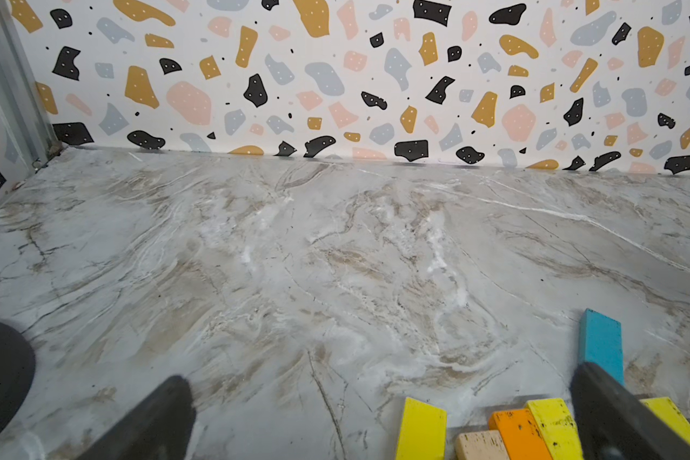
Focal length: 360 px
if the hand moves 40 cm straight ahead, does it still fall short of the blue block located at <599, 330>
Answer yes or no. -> No
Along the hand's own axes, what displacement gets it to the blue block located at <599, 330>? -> Right 20.5 cm, down 16.6 cm, forward 17.1 cm
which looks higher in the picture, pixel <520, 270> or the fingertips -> Pixel <520, 270>
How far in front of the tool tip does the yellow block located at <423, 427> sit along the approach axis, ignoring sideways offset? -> Approx. 8.6 cm
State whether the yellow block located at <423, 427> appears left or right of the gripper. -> Right
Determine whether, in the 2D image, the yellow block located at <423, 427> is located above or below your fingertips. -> Below
